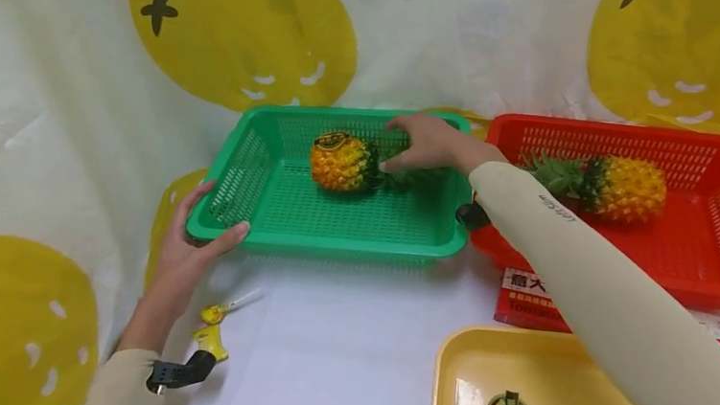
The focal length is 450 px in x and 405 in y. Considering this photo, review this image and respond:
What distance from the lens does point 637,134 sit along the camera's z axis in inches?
23.31

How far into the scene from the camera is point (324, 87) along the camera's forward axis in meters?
0.66

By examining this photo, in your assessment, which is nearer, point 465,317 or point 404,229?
point 465,317

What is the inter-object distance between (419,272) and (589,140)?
30.8cm

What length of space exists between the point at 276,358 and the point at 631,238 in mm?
501

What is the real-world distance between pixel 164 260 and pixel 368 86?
367mm

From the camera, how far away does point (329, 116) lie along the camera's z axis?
2.230 ft

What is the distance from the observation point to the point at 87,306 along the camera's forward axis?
55.1 cm

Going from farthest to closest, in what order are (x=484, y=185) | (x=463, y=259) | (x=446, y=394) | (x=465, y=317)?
(x=463, y=259) > (x=465, y=317) > (x=446, y=394) > (x=484, y=185)

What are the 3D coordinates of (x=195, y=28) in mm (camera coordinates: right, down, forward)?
(-221, -260, 600)

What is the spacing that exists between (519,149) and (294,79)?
0.35 m

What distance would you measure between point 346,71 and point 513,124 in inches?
10.05

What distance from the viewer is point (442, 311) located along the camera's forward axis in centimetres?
55.5

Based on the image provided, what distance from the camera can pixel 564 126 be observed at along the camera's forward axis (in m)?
0.61

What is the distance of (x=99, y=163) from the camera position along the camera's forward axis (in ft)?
1.70

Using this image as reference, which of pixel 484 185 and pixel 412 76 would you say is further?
pixel 412 76

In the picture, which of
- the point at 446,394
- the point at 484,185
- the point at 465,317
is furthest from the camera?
the point at 465,317

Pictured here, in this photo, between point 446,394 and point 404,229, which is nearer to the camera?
point 446,394

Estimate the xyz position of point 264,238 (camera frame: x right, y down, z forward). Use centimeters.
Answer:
(-13.6, 5.7, 65.8)

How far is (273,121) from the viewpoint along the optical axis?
69.8 centimetres

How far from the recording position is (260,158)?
27.72 inches

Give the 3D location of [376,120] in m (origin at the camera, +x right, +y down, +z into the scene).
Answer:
(0.026, -0.139, 0.678)

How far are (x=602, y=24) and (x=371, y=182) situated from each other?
0.36m
